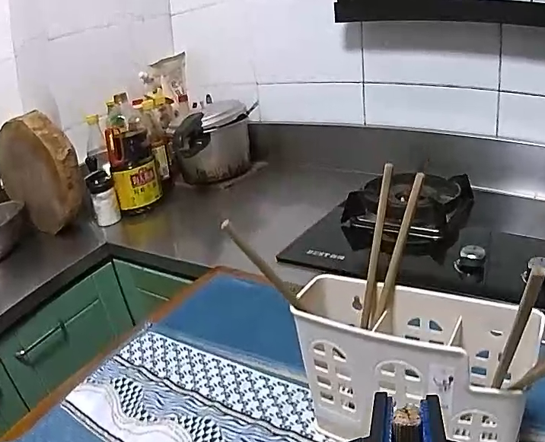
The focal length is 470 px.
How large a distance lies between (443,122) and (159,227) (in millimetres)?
684

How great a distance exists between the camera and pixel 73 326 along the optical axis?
0.970 metres

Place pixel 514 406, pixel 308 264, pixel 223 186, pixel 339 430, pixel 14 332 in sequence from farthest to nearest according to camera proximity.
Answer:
pixel 223 186 > pixel 14 332 > pixel 308 264 > pixel 339 430 > pixel 514 406

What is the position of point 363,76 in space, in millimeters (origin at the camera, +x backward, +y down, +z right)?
(-1095, -356, 205)

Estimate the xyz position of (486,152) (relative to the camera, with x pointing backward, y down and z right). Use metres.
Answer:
(-0.954, -0.163, 0.461)

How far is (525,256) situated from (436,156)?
40.0 centimetres

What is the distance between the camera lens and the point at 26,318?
868mm

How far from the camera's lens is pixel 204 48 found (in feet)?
4.438

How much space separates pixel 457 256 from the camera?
28.57 inches

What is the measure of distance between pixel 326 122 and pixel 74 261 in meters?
0.704

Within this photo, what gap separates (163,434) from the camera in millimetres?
449

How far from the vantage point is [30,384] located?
87.0cm

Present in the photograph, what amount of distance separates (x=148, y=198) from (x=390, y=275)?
0.877 m

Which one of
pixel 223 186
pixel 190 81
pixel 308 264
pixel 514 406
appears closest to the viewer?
pixel 514 406

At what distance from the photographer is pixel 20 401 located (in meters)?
0.851

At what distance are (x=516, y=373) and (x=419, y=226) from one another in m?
0.522

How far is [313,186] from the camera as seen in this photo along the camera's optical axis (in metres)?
1.110

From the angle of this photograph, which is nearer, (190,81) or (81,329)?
(81,329)

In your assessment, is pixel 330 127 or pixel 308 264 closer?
pixel 308 264

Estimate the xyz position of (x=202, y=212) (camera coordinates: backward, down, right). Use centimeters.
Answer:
(-107.6, -2.2, -16.3)

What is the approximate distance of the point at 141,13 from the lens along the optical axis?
1294 mm

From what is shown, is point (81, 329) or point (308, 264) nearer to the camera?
point (308, 264)

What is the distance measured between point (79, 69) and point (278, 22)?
0.553m
